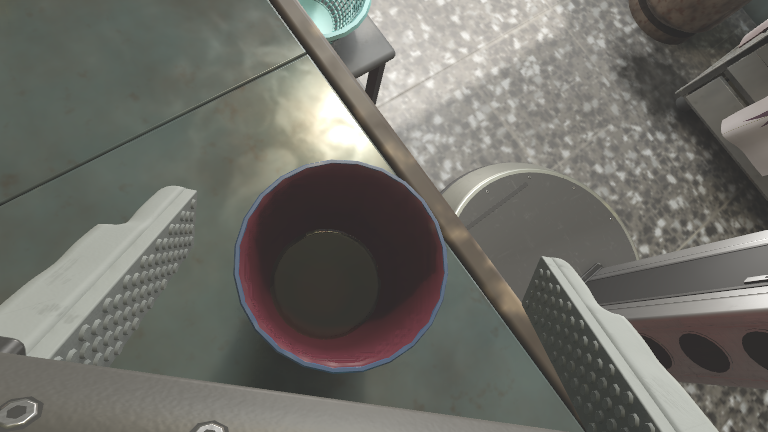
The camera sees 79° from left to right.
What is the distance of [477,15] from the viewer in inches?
57.47

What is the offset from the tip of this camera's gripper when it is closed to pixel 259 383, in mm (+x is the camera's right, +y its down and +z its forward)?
(-71, 90, 129)

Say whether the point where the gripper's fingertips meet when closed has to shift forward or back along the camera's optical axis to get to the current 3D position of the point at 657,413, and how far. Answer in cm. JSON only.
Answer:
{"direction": "back", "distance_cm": 5.6}

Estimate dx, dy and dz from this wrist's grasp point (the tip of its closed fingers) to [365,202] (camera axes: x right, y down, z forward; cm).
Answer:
(-0.5, -1.8, 8.5)

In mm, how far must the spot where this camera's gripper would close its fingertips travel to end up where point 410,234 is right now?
79

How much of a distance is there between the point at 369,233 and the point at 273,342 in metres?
0.10

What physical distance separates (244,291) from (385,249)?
0.10 meters

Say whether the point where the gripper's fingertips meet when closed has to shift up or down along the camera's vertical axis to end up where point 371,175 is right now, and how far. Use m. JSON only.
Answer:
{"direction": "up", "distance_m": 0.030}

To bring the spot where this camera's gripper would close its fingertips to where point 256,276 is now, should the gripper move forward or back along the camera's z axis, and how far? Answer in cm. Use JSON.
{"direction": "forward", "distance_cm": 7.2}

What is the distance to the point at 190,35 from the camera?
0.33 metres

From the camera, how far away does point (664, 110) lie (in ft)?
5.02

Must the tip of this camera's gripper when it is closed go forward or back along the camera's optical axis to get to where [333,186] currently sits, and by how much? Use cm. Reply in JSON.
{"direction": "forward", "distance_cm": 7.2}

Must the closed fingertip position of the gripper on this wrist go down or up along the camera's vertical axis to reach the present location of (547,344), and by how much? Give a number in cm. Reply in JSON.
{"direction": "down", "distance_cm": 2.7}

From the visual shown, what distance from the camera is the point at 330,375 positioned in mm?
291

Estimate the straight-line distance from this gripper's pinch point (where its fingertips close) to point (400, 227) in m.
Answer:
0.08

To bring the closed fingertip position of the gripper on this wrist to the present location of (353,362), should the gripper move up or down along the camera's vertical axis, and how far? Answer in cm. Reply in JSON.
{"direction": "down", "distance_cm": 4.8}

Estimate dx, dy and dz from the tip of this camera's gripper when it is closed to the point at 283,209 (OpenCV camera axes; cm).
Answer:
(-4.4, -1.4, 7.1)

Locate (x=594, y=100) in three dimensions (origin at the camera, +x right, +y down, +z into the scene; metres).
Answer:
(0.667, -0.366, 1.476)

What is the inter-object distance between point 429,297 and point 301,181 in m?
0.08

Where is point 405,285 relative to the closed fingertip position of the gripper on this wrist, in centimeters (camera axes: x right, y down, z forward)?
(1.5, 2.5, 8.8)
